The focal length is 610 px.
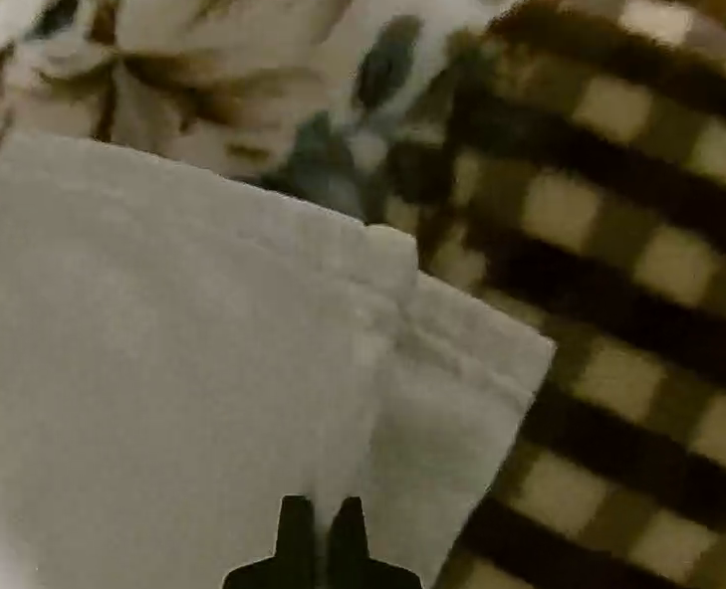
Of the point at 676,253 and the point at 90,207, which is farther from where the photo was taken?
the point at 90,207

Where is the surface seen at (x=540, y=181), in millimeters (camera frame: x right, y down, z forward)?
(44, -29, 148)

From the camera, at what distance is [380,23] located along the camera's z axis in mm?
171

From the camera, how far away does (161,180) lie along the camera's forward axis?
0.180 m

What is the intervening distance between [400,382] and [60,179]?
14.4 centimetres

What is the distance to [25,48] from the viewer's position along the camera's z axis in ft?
0.740

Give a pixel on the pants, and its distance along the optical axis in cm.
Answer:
(146,358), 17.5 cm

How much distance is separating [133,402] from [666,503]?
0.151 m

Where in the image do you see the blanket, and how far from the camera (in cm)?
(724, 239), 13.1 cm

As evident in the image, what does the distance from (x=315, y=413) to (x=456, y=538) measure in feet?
0.156

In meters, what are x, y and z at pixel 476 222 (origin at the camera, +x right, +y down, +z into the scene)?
(0.028, -0.018, 0.152)

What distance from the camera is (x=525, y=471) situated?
0.139 m

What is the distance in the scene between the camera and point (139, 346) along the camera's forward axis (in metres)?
0.176

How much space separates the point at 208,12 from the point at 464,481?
17.1 centimetres

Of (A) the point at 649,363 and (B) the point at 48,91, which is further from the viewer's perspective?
(B) the point at 48,91

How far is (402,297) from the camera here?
15.0 cm

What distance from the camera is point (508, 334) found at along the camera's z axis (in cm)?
14.4

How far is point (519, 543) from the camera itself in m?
0.136
